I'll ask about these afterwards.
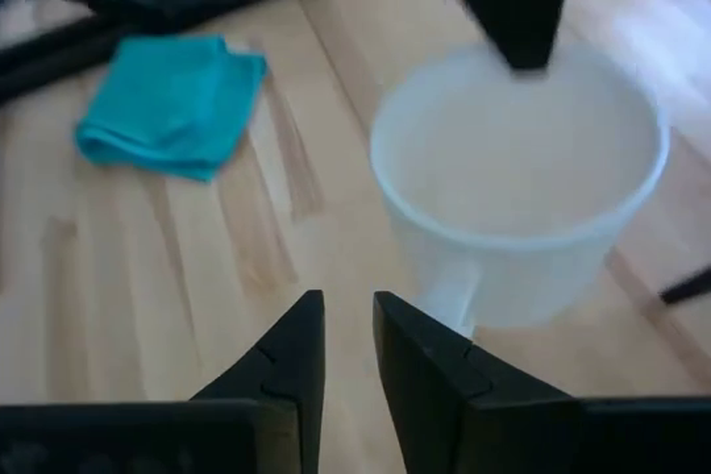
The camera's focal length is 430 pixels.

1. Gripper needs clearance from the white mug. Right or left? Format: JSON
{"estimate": "left"}
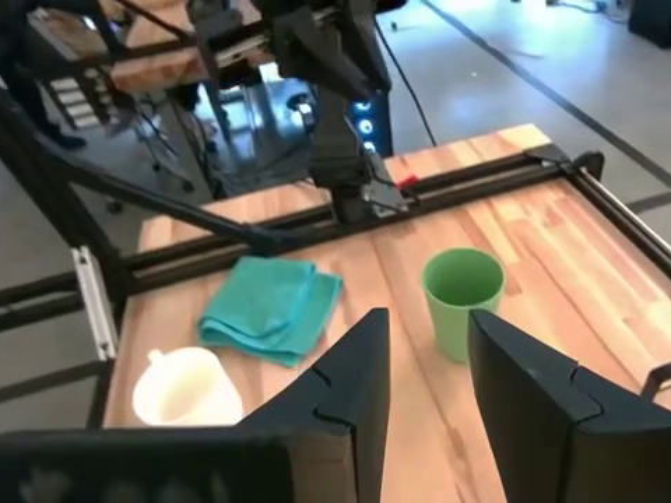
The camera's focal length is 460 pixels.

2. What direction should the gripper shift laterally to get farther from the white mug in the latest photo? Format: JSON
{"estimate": "right"}
